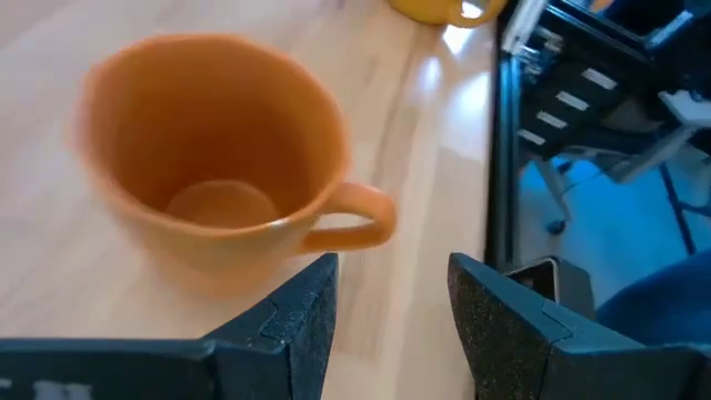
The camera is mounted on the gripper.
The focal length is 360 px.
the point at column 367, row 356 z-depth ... 200 millimetres
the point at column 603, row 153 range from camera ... 1235 millimetres
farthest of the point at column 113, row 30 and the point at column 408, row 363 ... the point at column 113, row 30
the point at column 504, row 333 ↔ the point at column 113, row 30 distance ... 305 millimetres
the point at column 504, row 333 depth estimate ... 73 millimetres
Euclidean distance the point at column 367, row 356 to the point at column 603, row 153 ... 1361 millimetres
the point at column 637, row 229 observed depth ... 1750 millimetres
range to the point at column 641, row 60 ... 489 millimetres
